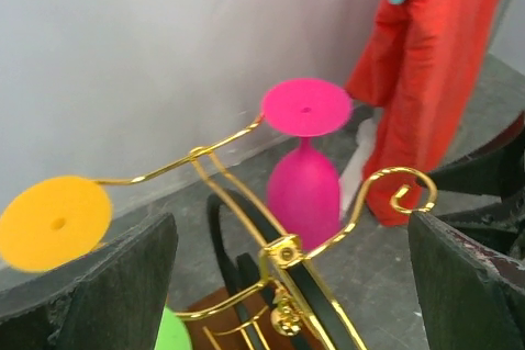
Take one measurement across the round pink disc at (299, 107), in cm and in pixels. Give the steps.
Actual size ≈ 7.6 cm
Opposite edges: (261, 107), (352, 107)
Apparent size = 352 - 261 = 91 px
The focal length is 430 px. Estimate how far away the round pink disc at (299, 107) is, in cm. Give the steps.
Distance = focal length × actual size / apparent size = 430 × 7.6 / 91 = 35.9 cm
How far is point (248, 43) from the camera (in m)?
0.533
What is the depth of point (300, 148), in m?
0.405
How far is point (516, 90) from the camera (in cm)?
81.0
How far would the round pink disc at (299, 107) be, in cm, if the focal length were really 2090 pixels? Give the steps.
Distance = focal length × actual size / apparent size = 2090 × 7.6 / 91 = 174.5 cm
